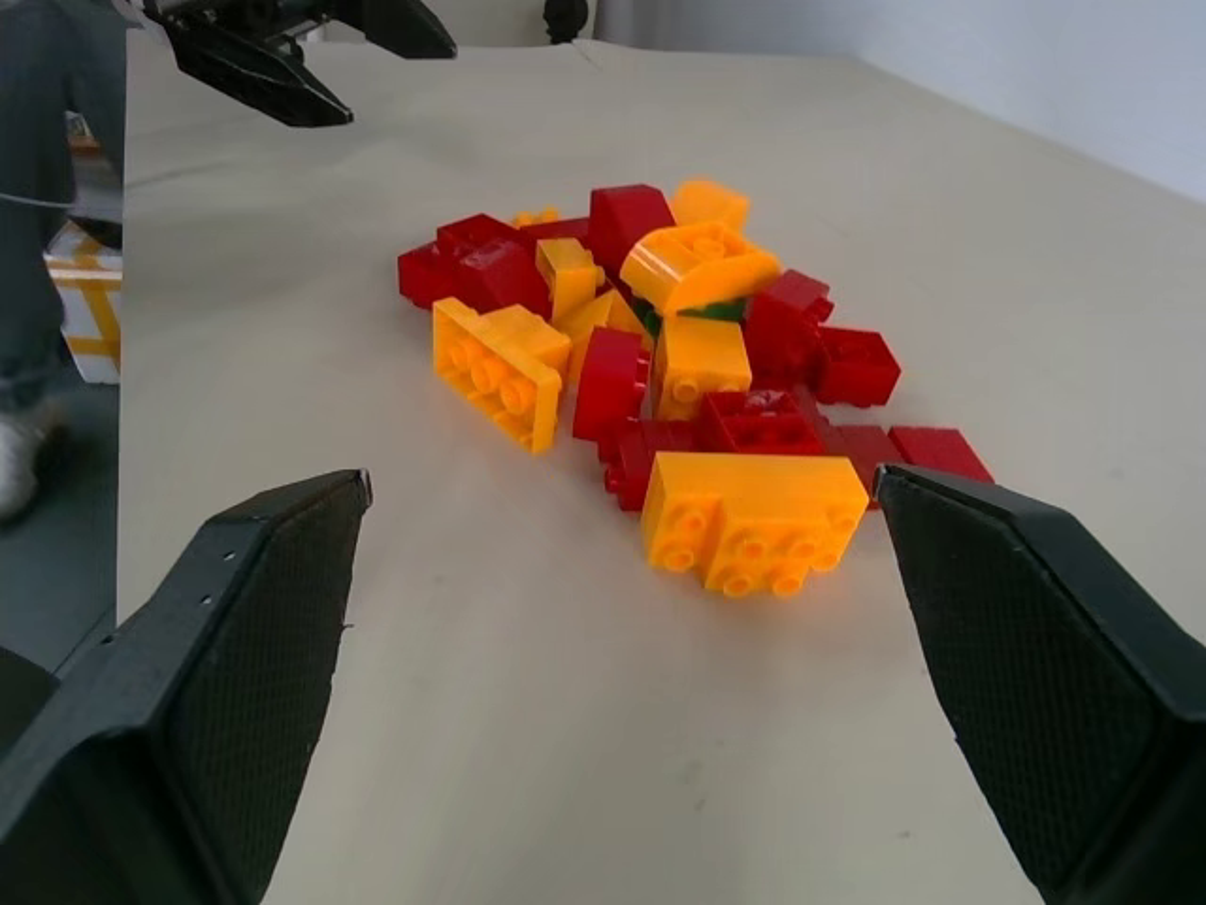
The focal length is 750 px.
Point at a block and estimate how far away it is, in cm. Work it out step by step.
Location: (747, 523)
Endpoints: (641, 522), (854, 529)
Span in pixels = sqrt((854 - 641)^2 + (529 - 522)^2) = 213 px
Real span ≈ 6.3 cm
Depth = focal length * real span / span in pixels = 750 * 6.3 / 213 = 22.2 cm
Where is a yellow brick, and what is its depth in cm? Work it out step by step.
Location: (701, 359)
Endpoints: (654, 368), (749, 368)
Span in pixels = 749 - 654 = 95 px
Real span ≈ 3.4 cm
Depth = focal length * real span / span in pixels = 750 * 3.4 / 95 = 26.8 cm
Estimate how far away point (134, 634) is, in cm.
6.1
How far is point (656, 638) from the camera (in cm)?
20.6
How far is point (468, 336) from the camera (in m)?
0.27
